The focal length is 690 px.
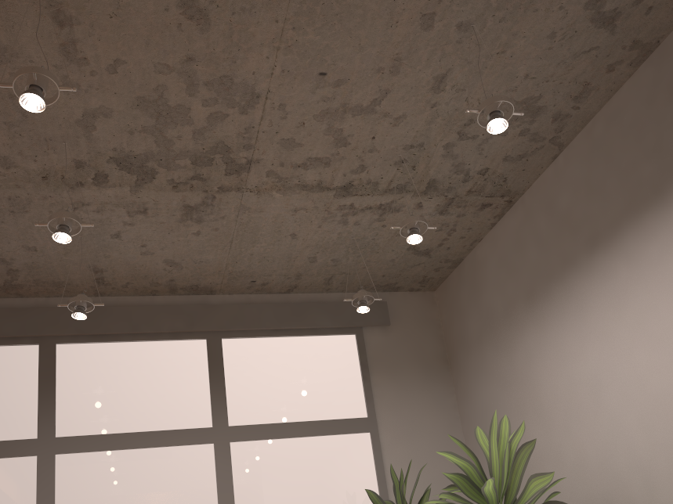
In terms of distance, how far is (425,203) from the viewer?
391 cm

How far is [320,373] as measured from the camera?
4.52 meters

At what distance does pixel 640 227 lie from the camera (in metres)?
3.06

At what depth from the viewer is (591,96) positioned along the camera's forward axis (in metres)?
3.26

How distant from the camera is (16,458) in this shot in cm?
380

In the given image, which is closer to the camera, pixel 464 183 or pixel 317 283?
pixel 464 183

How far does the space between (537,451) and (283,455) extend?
1.52m

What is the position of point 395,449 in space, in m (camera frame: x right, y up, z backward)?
(0.38, -1.29, -4.41)

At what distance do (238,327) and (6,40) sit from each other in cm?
240

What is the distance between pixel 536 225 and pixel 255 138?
1.63 metres

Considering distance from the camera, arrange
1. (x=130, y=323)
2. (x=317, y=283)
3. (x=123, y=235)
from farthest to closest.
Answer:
(x=317, y=283)
(x=130, y=323)
(x=123, y=235)

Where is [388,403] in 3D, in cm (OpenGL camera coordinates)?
(35, -101, -455)

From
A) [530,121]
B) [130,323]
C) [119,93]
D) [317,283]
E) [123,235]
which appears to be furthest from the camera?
[317,283]

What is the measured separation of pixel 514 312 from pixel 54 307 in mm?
2788

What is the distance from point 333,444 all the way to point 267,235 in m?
1.42

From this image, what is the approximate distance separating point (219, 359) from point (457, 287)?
5.47 ft

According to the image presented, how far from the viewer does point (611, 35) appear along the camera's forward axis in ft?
9.57

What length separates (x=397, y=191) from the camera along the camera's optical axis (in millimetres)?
3748

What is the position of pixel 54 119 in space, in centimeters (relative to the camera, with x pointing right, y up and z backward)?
(-115, 54, -288)

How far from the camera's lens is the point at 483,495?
8.82ft

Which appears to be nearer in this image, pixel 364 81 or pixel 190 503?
pixel 364 81

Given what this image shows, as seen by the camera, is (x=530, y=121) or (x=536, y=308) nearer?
(x=530, y=121)

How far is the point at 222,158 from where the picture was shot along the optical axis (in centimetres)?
327
